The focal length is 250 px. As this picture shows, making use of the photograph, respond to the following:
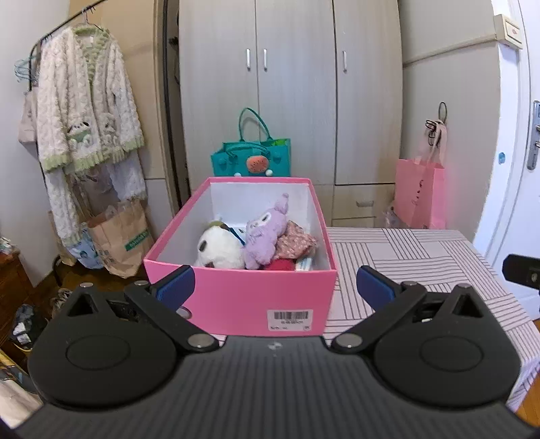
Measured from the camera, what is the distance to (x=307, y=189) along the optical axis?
485 mm

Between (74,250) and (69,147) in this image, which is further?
(74,250)

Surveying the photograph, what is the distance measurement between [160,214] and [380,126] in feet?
4.164

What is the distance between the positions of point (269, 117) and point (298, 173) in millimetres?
293

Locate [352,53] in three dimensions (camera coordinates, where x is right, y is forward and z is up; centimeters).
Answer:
(35.6, 94.3, 70.2)

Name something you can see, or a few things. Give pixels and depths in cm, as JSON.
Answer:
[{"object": "toys", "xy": [256, 236], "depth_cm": 35.5}, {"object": "pink box", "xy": [243, 297], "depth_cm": 24.7}]

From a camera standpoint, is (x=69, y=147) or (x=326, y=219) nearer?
(x=69, y=147)

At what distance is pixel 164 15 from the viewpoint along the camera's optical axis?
2.986ft

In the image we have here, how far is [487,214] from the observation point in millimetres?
560

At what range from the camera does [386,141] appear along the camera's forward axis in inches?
44.10

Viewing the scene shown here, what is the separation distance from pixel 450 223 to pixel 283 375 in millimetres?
941

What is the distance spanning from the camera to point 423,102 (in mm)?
896

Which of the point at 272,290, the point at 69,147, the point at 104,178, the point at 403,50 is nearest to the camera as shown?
the point at 272,290

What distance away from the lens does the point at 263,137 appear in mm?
1091

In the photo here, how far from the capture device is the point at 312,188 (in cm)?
45.3

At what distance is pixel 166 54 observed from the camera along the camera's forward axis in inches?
37.24

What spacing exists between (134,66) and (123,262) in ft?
3.257

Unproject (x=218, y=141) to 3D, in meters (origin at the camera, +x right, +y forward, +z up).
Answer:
(-0.245, 1.094, 0.304)
